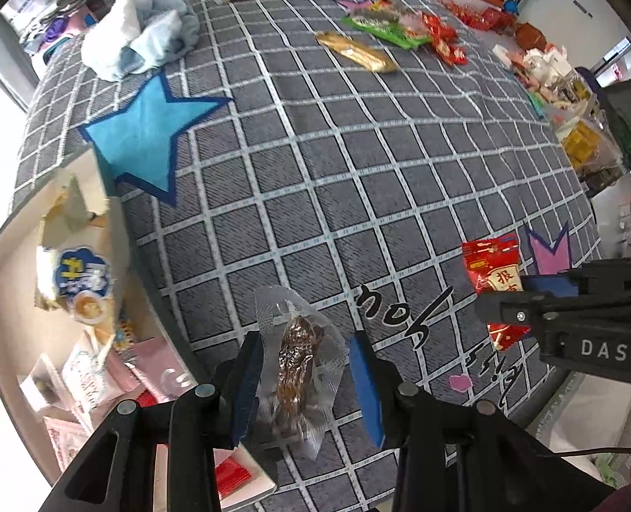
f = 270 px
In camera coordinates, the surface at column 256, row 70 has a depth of 21.2 cm.
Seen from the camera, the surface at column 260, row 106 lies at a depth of 20.3 cm.
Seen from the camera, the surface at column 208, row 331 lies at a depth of 16.0 cm.
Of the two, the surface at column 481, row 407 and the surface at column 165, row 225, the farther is the surface at column 165, row 225.
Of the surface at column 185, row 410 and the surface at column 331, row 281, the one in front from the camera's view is the surface at column 185, row 410.
